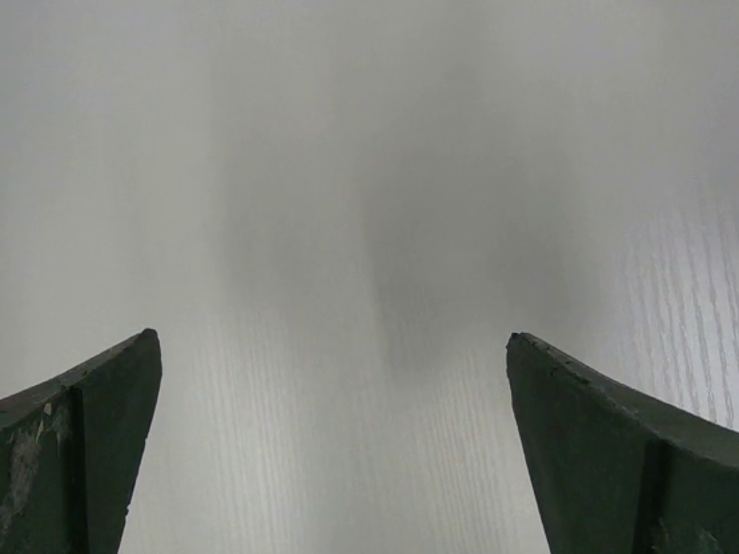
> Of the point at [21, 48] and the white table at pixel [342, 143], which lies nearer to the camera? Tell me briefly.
The white table at pixel [342, 143], I think.
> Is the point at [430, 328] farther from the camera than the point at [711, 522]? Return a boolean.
True
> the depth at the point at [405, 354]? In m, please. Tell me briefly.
About 0.248 m from the camera.
